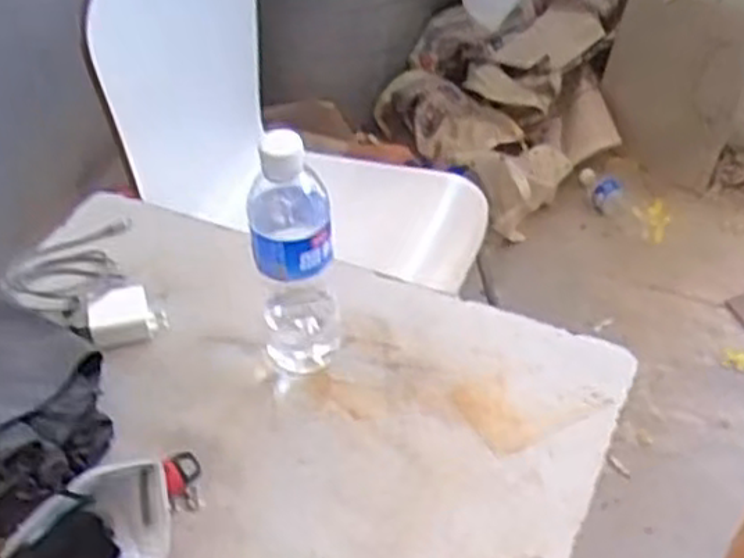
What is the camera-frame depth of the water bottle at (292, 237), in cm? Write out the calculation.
Edges: (284, 128), (300, 376)
Actual size across the line of sight ≈ 20.1 cm
Size in pixels = √((300 - 284)² + (376 - 128)²) = 249 px
Focal length ≈ 930 px
Distance = focal length · actual size / size in pixels = 930 · 20.1 / 249 = 75.1 cm
